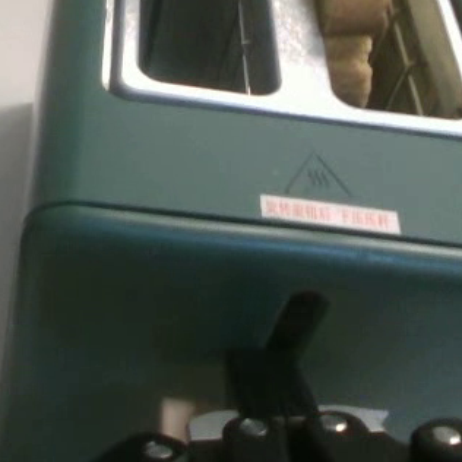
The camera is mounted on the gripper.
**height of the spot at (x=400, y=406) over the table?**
around 10.2cm

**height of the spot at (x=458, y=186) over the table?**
around 15.6cm

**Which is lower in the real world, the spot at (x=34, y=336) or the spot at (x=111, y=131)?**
the spot at (x=34, y=336)

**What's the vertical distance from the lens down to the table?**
around 28.9cm

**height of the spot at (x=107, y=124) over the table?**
around 15.6cm

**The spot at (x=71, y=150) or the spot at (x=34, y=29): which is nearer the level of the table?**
the spot at (x=34, y=29)

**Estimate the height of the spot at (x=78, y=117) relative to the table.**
around 15.5cm

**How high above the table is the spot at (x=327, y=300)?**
around 14.1cm

